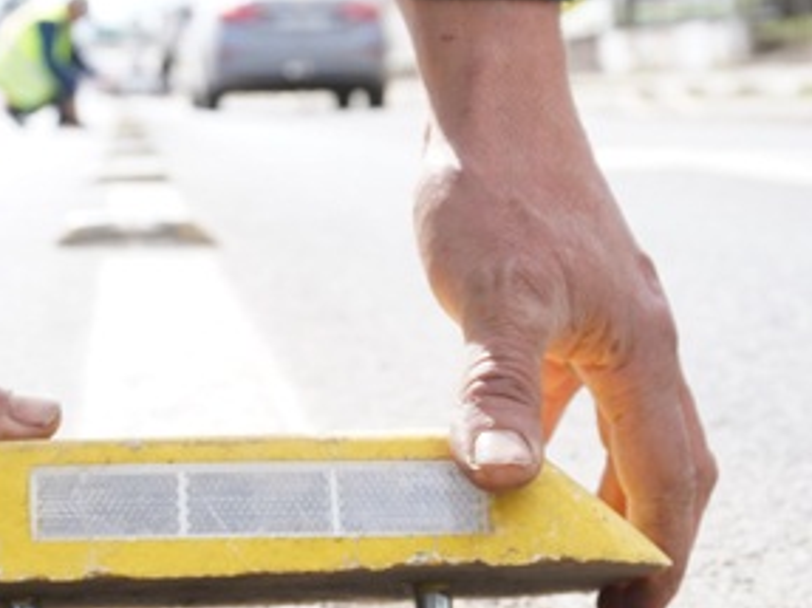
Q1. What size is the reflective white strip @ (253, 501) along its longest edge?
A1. Roughly 15 cm.

